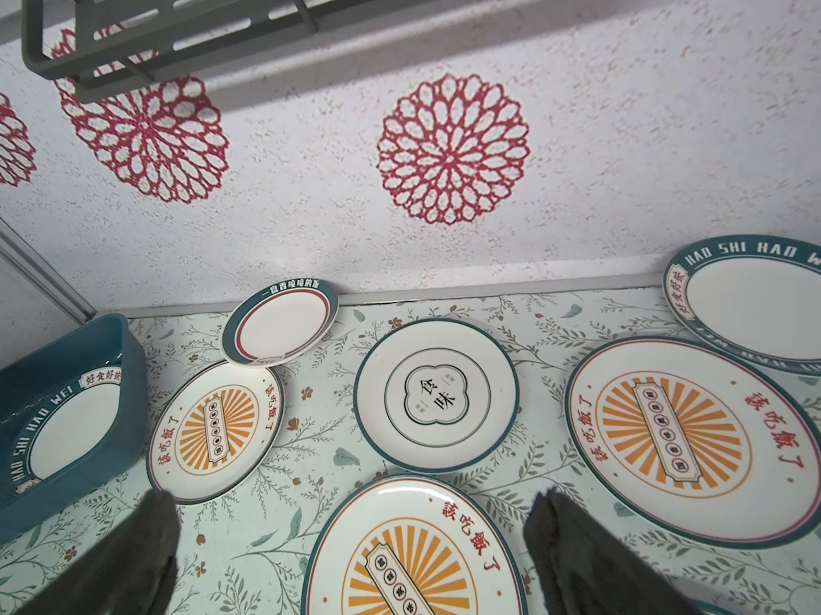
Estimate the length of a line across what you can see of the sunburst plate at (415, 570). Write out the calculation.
Physical size ≈ 17.2 cm
Edge pixels: (311, 559), (512, 559)
Size in pixels = 512 − 311 = 201 px
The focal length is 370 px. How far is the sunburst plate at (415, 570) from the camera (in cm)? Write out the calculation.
Distance = focal length × physical size / size in pixels = 370 × 17.2 / 201 = 31.7 cm
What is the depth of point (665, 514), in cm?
29.9
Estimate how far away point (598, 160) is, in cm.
40.4
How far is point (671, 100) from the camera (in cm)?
35.4
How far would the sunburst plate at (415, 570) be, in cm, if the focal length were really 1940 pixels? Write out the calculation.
Distance = focal length × physical size / size in pixels = 1940 × 17.2 / 201 = 166.0 cm
